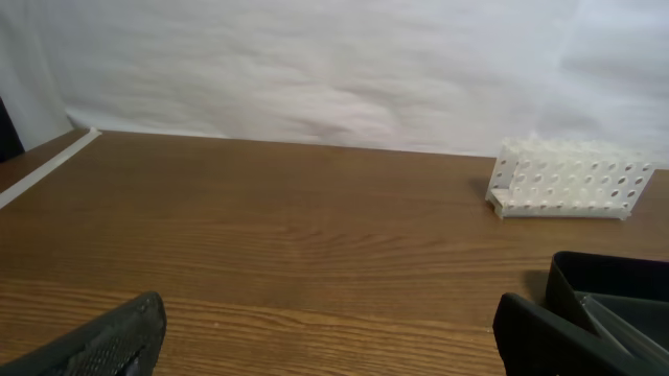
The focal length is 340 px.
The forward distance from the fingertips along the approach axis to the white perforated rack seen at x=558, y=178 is 332 millimetres.
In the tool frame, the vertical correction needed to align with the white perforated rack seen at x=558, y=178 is 103 millimetres down.
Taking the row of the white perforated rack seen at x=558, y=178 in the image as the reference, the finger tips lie below it.
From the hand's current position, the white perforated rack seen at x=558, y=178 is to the right.
